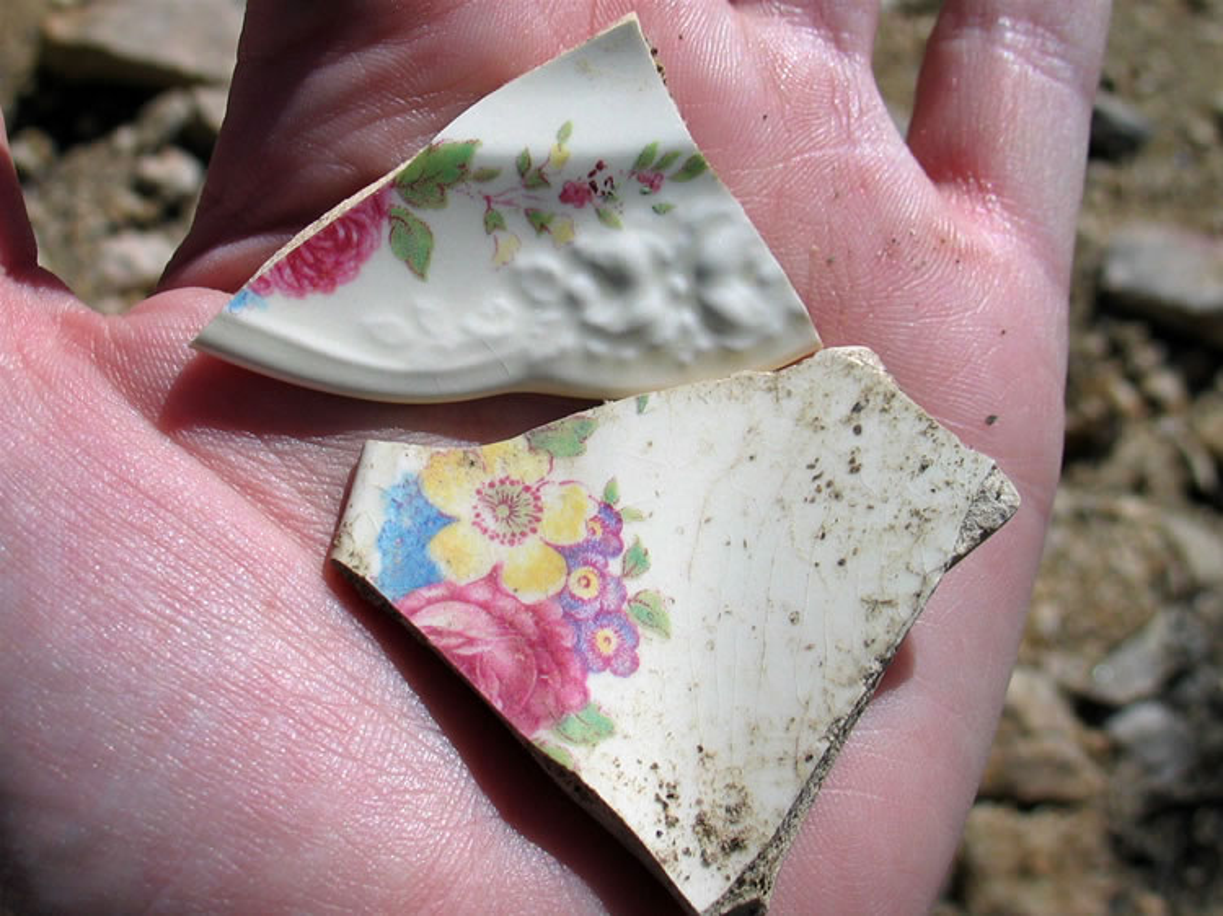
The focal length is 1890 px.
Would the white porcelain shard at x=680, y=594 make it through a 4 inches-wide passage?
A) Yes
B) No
A)
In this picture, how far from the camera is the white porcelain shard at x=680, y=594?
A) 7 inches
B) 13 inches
A)
